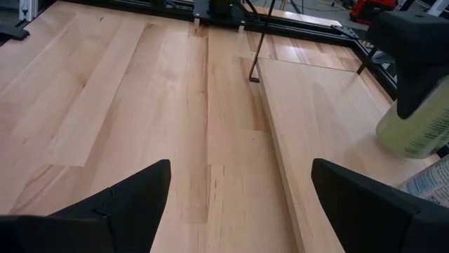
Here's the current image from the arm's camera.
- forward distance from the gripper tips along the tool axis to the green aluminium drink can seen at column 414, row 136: 13.5 centimeters
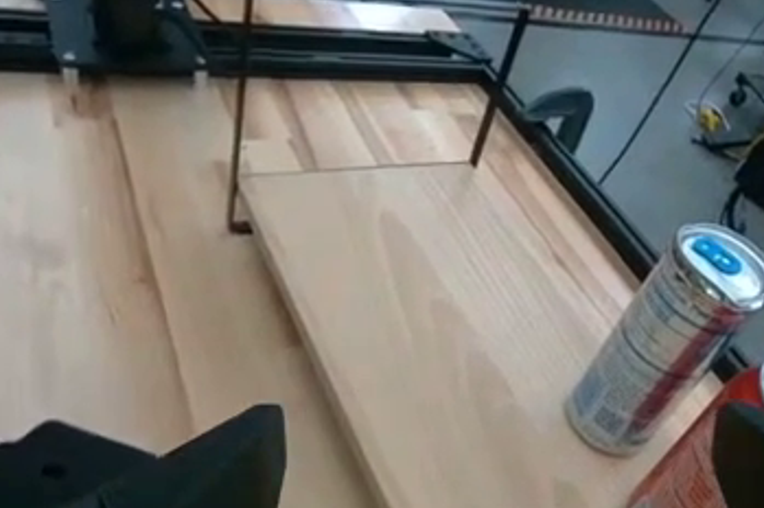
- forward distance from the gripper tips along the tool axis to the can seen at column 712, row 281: 21.2 centimeters
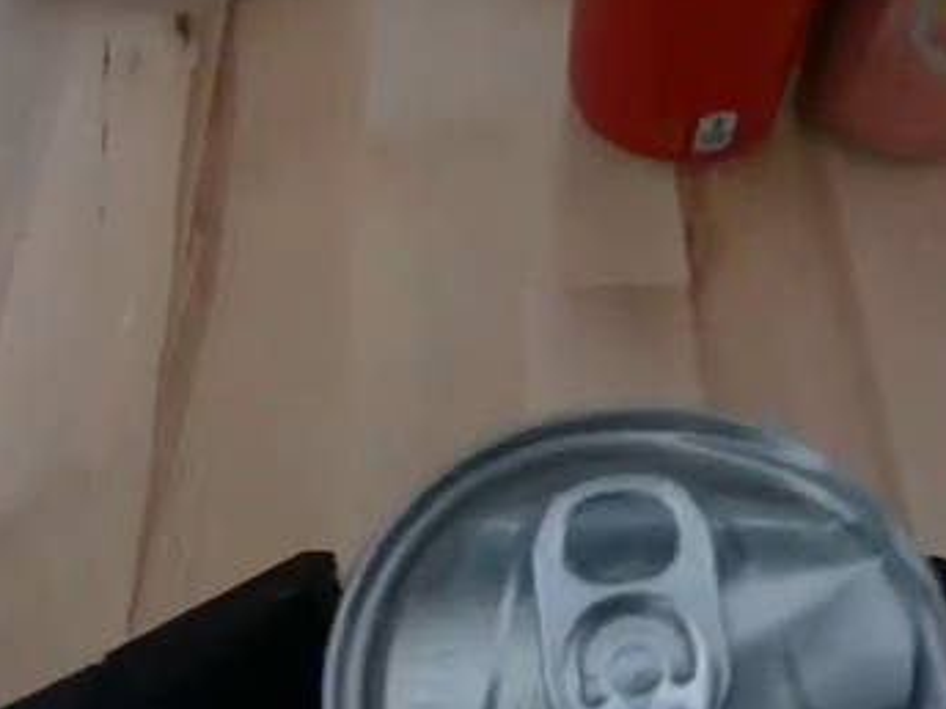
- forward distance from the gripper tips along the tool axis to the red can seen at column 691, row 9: 13.9 centimeters
